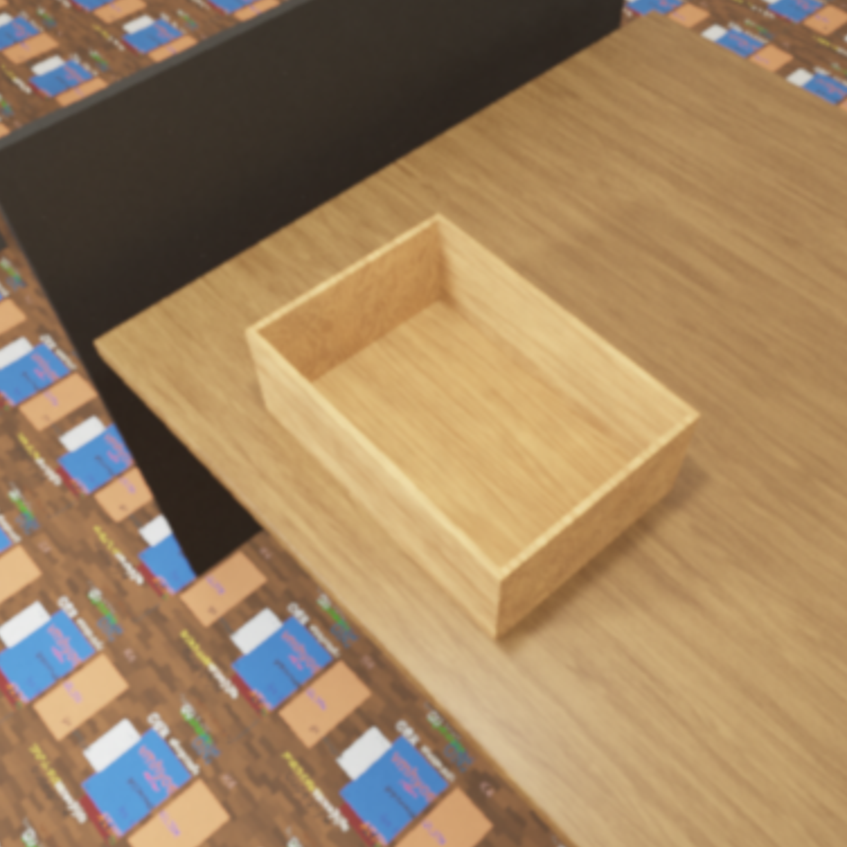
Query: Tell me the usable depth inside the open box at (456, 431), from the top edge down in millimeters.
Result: 133 millimeters
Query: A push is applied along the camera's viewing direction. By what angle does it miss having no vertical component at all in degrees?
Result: 54°
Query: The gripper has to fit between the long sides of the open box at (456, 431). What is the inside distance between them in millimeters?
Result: 260 millimeters
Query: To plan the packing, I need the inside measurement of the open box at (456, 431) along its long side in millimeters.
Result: 381 millimeters
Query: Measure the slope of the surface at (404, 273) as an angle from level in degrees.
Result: 90°
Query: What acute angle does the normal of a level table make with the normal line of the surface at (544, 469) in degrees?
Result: 0°
